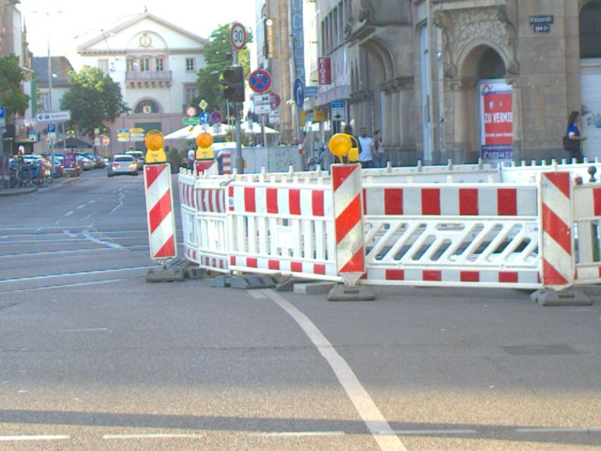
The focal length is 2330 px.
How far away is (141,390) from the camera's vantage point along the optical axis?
14243 mm

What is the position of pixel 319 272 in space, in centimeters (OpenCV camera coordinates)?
(18, 45, 2268)

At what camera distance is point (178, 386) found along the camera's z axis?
14.3 metres

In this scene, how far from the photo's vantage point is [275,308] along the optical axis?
2058cm

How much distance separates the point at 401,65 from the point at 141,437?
56735mm

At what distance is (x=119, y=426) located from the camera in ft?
40.5

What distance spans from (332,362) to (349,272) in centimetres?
687

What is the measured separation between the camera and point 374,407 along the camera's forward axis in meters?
13.0

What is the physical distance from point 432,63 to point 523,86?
1038 cm

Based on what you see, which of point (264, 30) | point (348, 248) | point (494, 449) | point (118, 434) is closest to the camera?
point (494, 449)

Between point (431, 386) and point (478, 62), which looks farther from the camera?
point (478, 62)

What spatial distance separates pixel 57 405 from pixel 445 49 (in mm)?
49650

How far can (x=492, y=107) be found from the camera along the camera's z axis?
52965 millimetres

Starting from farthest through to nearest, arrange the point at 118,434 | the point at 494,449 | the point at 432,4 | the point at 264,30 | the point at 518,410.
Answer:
the point at 432,4, the point at 264,30, the point at 518,410, the point at 118,434, the point at 494,449

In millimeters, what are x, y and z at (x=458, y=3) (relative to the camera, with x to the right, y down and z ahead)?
(3545, -4962, 52303)

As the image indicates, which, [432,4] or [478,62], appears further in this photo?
[432,4]

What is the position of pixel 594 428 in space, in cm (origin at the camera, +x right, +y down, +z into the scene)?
(151, 104, 1208)

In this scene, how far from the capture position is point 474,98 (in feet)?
173

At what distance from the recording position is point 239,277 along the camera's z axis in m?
23.8

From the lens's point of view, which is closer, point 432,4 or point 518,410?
point 518,410

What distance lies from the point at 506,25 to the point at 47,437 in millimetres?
40621

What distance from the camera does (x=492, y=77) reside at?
173 feet

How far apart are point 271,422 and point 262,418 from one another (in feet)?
0.79
